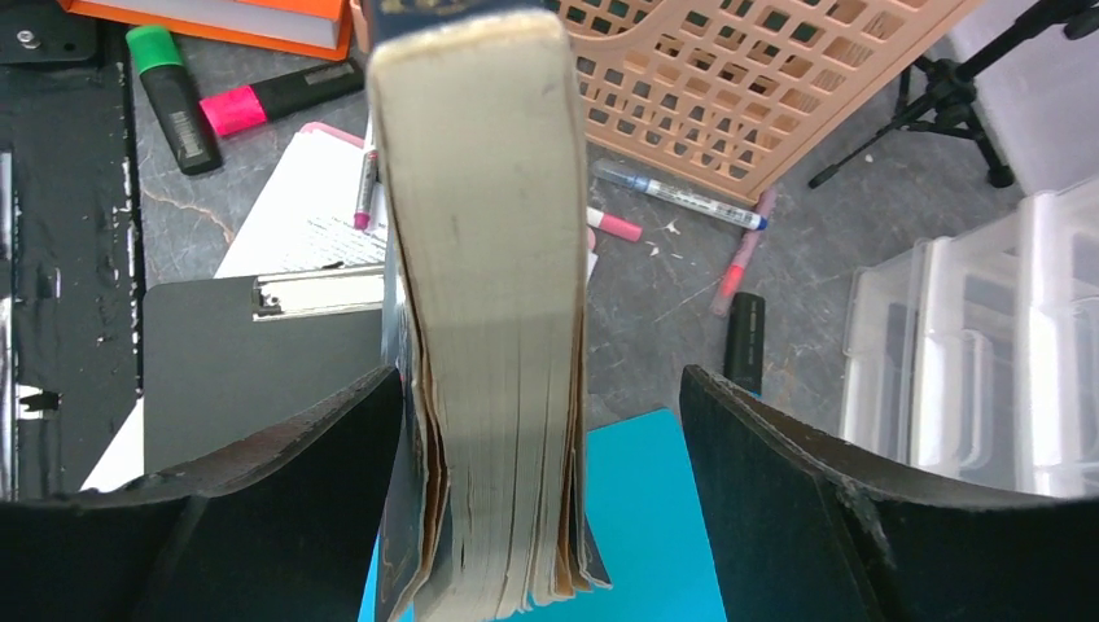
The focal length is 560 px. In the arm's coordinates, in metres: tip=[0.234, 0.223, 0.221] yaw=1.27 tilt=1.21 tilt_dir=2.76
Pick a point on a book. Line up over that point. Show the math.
Book: pixel (300, 26)
Going straight down, the gripper lands at: (472, 442)
Gap right in the picture: about -0.130 m
Gap up in the picture: about 0.271 m
Picture right, in the arm's axes = (cos(yaw), sin(yaw)) = (cos(1.27), sin(1.27)) = (0.296, 0.955)
Picture up, in the arm's axes = (-sin(yaw), cos(yaw)) = (-0.955, 0.296)
Move = gap right * picture right + gap up * picture up = -0.130 * (0.296, 0.955) + 0.271 * (-0.955, 0.296) = (-0.297, -0.044) m
Goal = tip + move = (0.234, 0.223) + (-0.297, -0.044) = (-0.063, 0.179) m
Distance to move = sqrt((-0.297)^2 + (-0.044)^2) = 0.300 m
Lined up before the move (within 0.02 m)? 0.300 >= 0.02, so no
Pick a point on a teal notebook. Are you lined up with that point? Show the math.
Teal notebook: pixel (643, 498)
Going straight down, the gripper lands at: (472, 442)
Gap right in the picture: about 0.102 m
Gap up in the picture: about -0.033 m
Picture right, in the arm's axes = (cos(yaw), sin(yaw)) = (cos(1.27), sin(1.27)) = (0.296, 0.955)
Picture up, in the arm's axes = (-sin(yaw), cos(yaw)) = (-0.955, 0.296)
Move = gap right * picture right + gap up * picture up = 0.102 * (0.296, 0.955) + (-0.033) * (-0.955, 0.296) = (0.062, 0.088) m
Goal = tip + move = (0.234, 0.223) + (0.062, 0.088) = (0.296, 0.311) m
Distance to move = sqrt(0.062^2 + 0.088^2) = 0.108 m
Lined up (within 0.02 m)? 0.108 >= 0.02, so no
